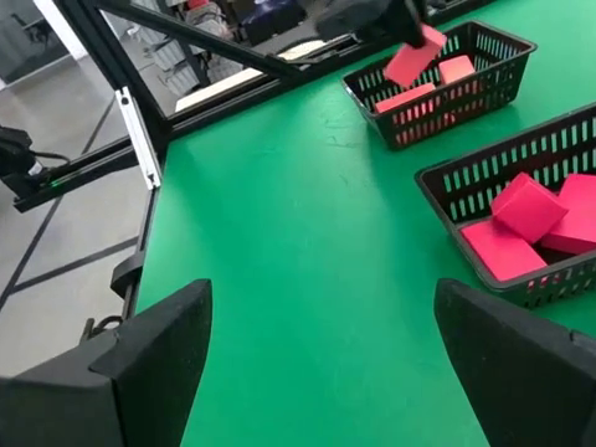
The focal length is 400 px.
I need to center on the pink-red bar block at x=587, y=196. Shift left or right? right
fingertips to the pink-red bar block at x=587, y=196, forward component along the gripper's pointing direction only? ~0.146 m
